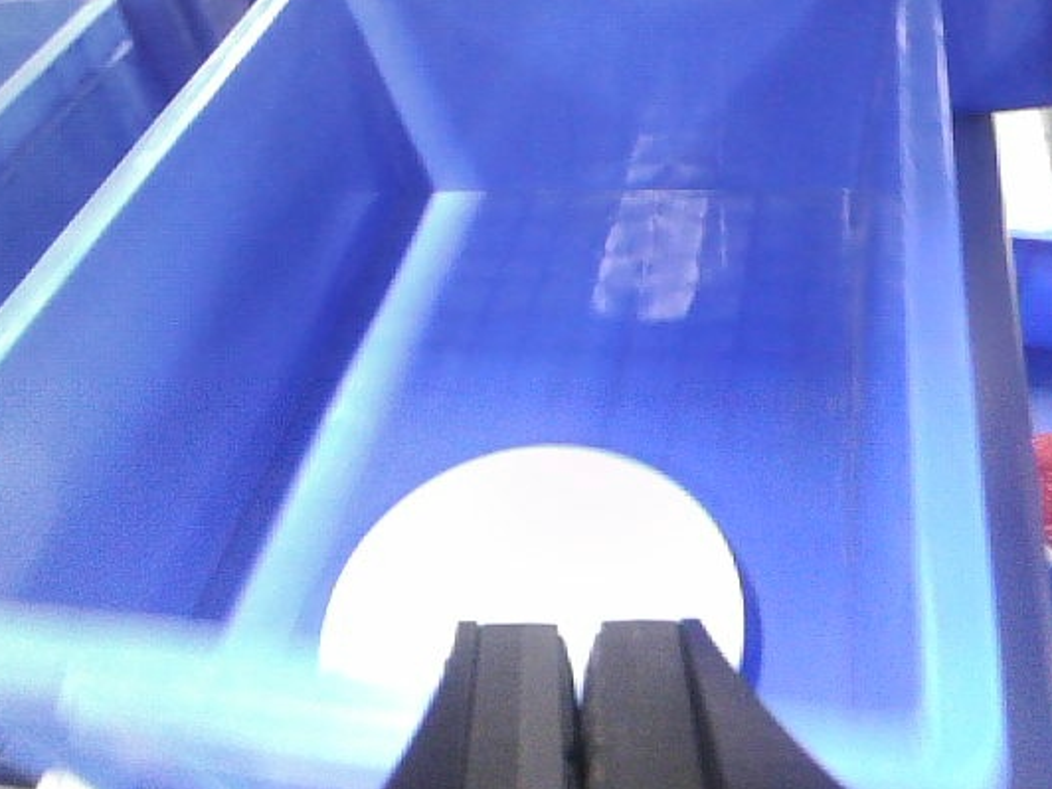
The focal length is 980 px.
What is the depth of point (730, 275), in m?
0.60
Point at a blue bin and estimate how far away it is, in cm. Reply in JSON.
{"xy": [930, 378], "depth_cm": 29.9}
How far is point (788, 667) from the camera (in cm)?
41.6
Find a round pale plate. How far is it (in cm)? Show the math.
Position in the image: (534, 556)
Endpoints: (332, 598), (727, 542)
Apparent size = √((727 − 332)² + (598 − 542)²) = 399 px
Real size ≈ 18.0 cm
Depth = focal length × real size / apparent size = 980 × 18.0 / 399 = 44.2 cm
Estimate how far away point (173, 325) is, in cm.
45.4
